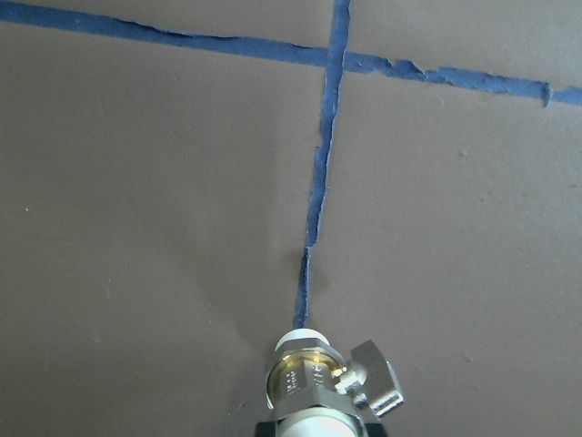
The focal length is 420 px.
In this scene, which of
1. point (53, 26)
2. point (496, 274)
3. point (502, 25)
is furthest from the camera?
point (496, 274)

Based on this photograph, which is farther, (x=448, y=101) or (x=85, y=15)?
(x=448, y=101)

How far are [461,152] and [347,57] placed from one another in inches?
3.32

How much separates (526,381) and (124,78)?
0.982 feet

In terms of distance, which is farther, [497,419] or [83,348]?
[497,419]

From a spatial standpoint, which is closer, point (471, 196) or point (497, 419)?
point (471, 196)

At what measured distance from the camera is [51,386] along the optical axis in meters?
0.240

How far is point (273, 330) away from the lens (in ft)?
0.812

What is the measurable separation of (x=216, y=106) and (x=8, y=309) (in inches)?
6.30

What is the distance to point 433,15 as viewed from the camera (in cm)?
23.2

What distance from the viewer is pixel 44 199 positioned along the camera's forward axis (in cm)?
22.6

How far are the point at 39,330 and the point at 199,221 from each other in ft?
0.355

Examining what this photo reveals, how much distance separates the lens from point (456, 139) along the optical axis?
24.2 centimetres

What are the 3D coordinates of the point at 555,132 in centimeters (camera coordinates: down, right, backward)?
(-5.2, 15.5, -24.7)

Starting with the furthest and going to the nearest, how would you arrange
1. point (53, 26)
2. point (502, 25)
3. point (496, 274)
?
point (496, 274)
point (502, 25)
point (53, 26)

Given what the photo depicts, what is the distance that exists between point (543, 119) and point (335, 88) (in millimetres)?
124

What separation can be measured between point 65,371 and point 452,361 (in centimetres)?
22.9

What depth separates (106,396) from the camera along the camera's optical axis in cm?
24.4

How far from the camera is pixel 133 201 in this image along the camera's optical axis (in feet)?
0.755

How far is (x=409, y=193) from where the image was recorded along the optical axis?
24.4 cm

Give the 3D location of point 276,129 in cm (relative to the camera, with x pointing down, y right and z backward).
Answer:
(-5.0, -0.8, -23.2)

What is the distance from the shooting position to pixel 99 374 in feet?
0.793

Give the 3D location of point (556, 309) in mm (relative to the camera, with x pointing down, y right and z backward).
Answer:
(55, 165, -263)
